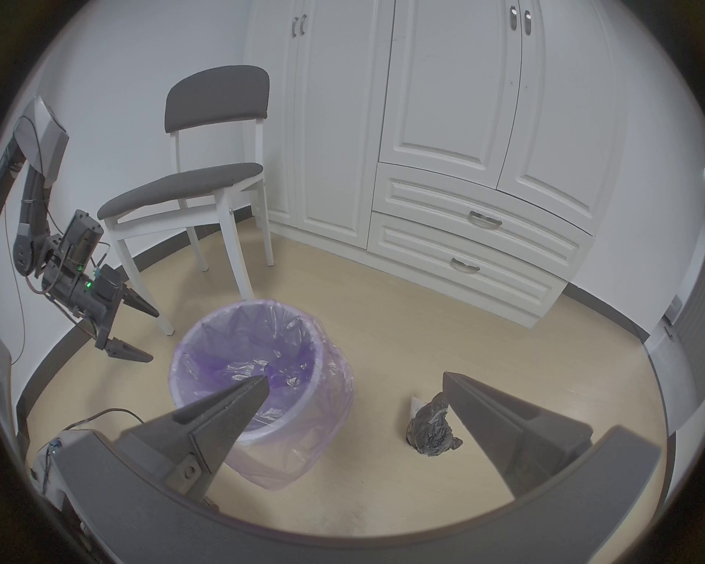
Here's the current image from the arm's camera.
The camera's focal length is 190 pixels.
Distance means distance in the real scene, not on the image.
straight-line distance point (x=476, y=187) to point (x=334, y=193) ... 53.5 cm
farther of point (x=268, y=362) and point (x=363, y=332) ... point (x=363, y=332)
depth at point (x=347, y=113) ... 54.3 cm
real distance point (x=347, y=113) to point (x=363, y=332) ... 76.4 cm
depth reading for point (x=422, y=191) ... 58.1 cm
viewer distance to point (x=476, y=187) ... 48.8 cm
